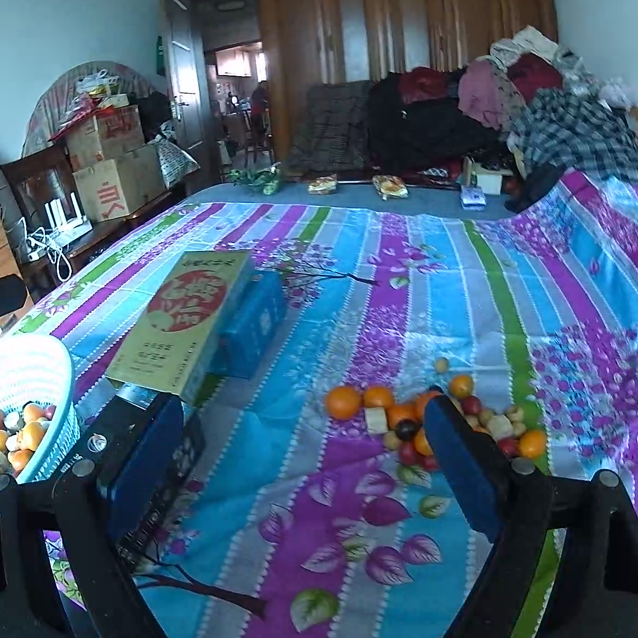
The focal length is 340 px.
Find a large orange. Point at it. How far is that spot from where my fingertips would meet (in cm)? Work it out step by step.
Where the fingertips would meet: at (308, 399), depth ≈ 12.9 cm
Large orange: at (344, 400), depth ≈ 39.3 cm
Ahead = object depth - fingertip depth = 39.3 - 12.9 = 26.4 cm
Right of the fingertips ≈ 4.5 cm
Down from the fingertips ≈ 7.6 cm
Straight-line distance = √(ahead² + right² + down²) = √(26.4² + 4.5² + 7.6²) = 27.8 cm
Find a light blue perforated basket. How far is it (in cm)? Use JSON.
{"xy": [24, 368], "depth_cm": 38.4}
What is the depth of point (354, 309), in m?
0.588
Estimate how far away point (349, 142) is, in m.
1.763
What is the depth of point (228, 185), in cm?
136.2
